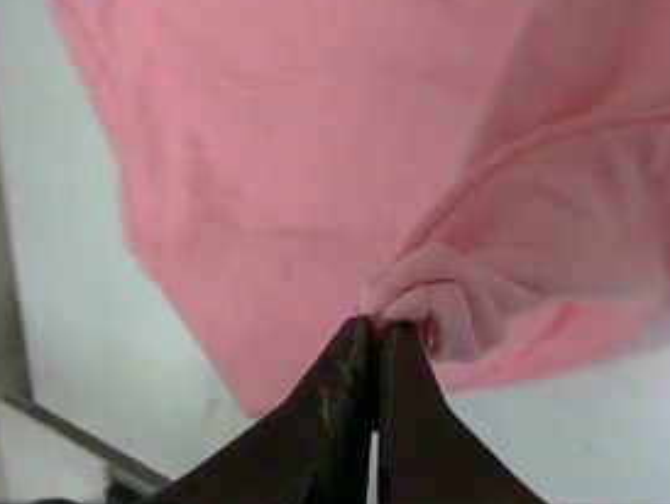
What distance is the surface at 392,233 from the camera at (meters)? Format: JSON
Answer: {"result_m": 0.430}
What distance is the surface at 79,355 from the camera at (meters)? Format: JSON
Answer: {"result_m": 0.740}
What distance is the surface at 541,348 from the camera at (meters)? Format: JSON
Answer: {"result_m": 0.367}
What distance is the surface at 96,8 from the camera at (meters)? Format: JSON
Answer: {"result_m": 0.569}
